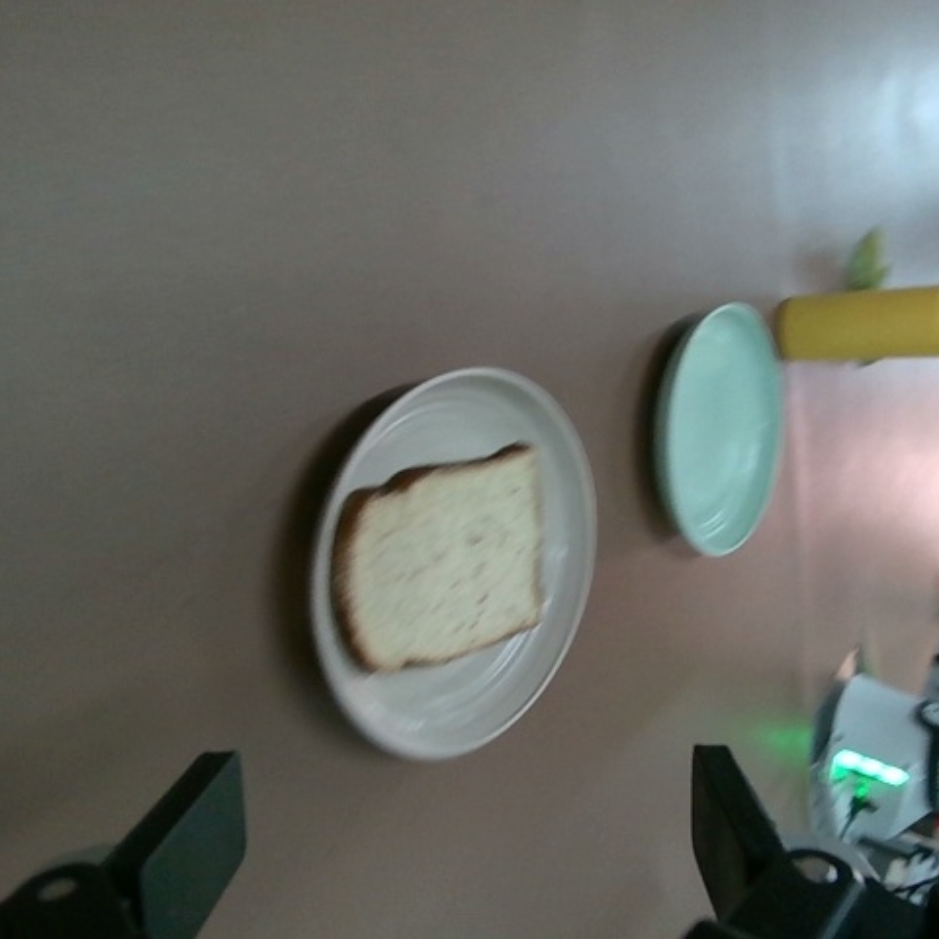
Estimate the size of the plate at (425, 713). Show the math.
True size ≈ 19.9 cm
Opposite edges: (404, 756), (500, 371)
Size in the image = √((500 - 404)² + (756 - 371)²) = 397 px
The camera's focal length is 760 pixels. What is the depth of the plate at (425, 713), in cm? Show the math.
Distance from the camera = focal length · true size / size in the image = 760 · 19.9 / 397 = 38.1 cm
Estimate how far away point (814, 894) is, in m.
0.098
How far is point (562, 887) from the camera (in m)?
0.519
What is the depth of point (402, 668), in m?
0.376
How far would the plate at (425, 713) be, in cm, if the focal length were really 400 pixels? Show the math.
Distance from the camera = focal length · true size / size in the image = 400 · 19.9 / 397 = 20.1 cm
